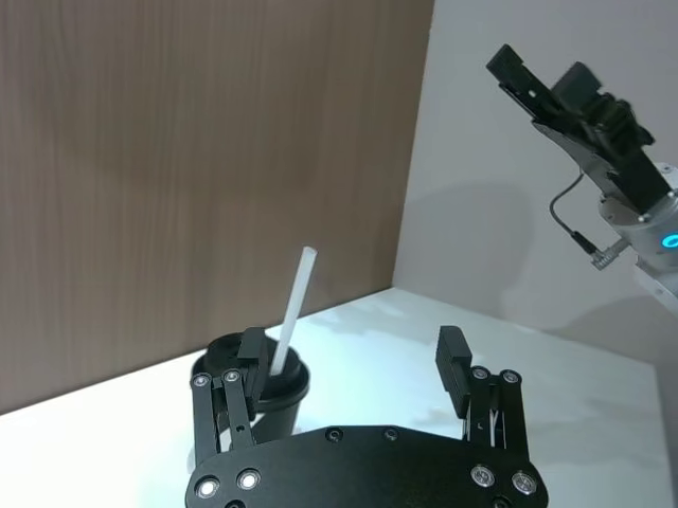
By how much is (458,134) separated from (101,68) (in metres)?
0.622

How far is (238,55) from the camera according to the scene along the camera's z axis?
46.7cm

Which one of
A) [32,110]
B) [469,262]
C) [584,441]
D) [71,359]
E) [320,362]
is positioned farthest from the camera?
[469,262]

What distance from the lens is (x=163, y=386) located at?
0.462 meters

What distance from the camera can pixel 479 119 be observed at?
0.770m

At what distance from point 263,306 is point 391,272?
0.391m

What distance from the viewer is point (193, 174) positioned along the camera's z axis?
18.18 inches

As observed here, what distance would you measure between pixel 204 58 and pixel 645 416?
26.60 inches

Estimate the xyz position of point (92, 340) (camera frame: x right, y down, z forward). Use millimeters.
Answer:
(-252, 83, 424)

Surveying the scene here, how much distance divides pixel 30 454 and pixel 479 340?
2.020ft

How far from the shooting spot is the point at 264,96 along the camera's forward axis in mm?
511

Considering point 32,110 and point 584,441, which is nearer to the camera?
point 32,110

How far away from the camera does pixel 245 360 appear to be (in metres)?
0.152

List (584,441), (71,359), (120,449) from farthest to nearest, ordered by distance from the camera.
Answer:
(584,441), (71,359), (120,449)

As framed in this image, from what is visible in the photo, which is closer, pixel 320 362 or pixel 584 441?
pixel 584 441

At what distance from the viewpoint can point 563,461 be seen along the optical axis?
0.416 metres

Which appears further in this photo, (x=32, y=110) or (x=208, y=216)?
(x=208, y=216)

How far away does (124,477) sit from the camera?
1.111 feet

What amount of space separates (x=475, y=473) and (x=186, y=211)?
17.22 inches

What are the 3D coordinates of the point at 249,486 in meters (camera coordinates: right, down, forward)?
(-0.020, 0.051, 0.094)

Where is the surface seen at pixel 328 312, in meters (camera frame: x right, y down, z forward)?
(-0.019, 0.097, 0.757)

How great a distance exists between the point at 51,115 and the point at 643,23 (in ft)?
2.475

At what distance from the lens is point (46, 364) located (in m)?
0.394
